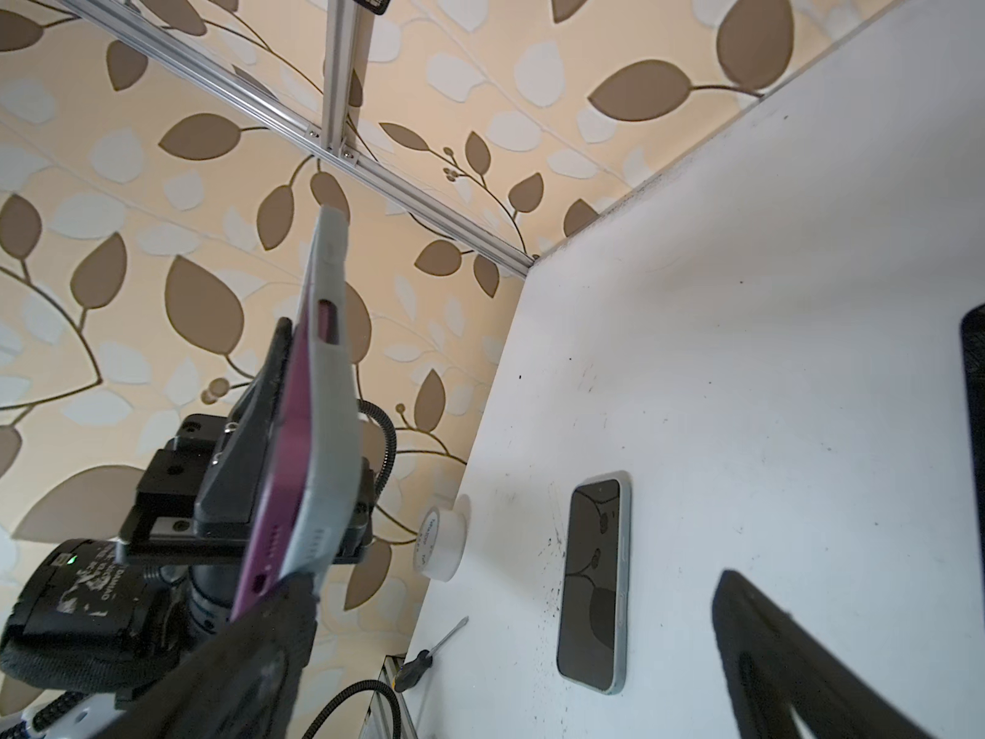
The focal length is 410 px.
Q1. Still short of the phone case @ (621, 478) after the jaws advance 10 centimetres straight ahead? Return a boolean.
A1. true

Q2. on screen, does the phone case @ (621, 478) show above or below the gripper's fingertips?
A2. above

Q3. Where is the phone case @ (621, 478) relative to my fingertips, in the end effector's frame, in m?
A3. right by 0.102 metres, then down by 0.169 metres, then forward by 0.224 metres

